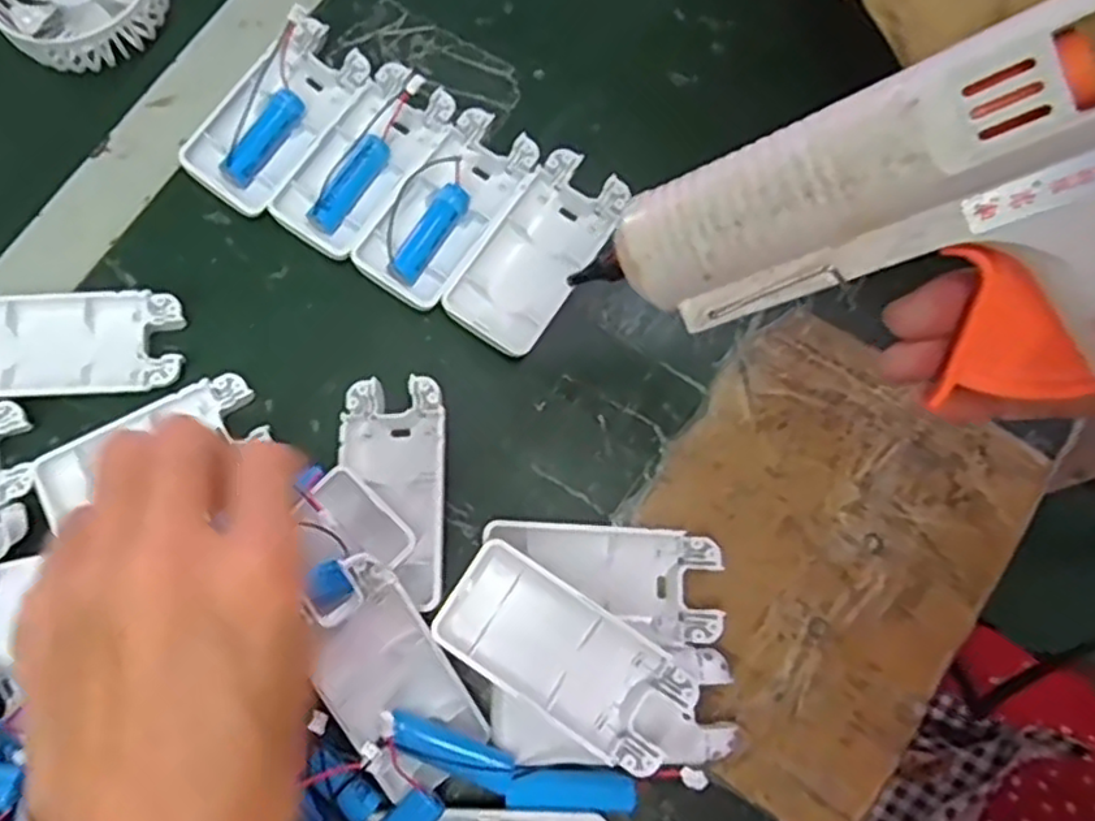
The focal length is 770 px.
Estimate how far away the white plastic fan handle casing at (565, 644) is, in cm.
29.3
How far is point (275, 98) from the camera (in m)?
0.347
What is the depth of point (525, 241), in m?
0.341
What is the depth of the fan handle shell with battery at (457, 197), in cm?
35.3
